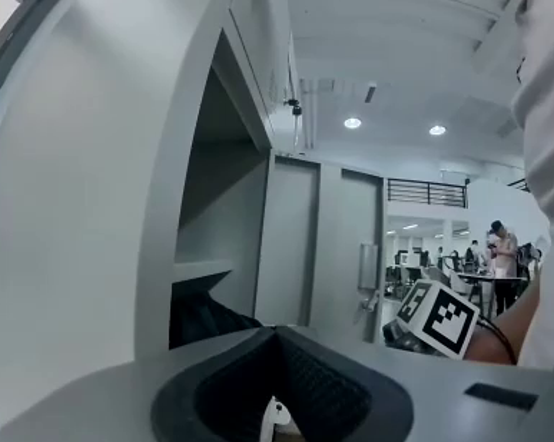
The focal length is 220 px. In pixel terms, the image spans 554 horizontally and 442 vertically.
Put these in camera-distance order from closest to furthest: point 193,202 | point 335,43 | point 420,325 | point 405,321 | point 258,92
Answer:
point 420,325 → point 405,321 → point 258,92 → point 193,202 → point 335,43

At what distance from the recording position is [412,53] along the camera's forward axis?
1419mm

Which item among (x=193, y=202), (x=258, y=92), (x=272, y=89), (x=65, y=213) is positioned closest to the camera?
(x=65, y=213)

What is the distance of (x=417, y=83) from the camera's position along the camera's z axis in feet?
5.063

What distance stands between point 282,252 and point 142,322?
1.011ft

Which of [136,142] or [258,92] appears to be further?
[258,92]

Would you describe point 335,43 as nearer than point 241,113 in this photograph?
No

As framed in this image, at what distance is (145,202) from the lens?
9.7 centimetres

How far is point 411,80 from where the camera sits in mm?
1543

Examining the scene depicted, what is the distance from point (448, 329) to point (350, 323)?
0.837 ft

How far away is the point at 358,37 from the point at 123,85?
2159 millimetres

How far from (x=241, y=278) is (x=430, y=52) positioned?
2.308m

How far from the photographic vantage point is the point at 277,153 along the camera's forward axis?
0.400 m

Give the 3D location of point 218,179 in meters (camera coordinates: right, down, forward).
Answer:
(-0.118, -0.085, 0.423)

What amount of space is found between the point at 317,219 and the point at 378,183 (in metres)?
0.177

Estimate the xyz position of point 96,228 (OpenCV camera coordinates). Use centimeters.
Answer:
(-9.7, 0.3, 9.5)

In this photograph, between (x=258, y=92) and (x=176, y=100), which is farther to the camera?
(x=258, y=92)

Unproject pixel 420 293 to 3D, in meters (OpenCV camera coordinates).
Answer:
(0.166, 0.083, 0.218)

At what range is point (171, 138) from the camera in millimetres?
111

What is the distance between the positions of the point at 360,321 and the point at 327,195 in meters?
0.268

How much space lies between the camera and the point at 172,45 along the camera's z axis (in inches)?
4.30

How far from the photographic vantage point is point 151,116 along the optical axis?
103 millimetres

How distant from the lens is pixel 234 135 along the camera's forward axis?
1.259 feet
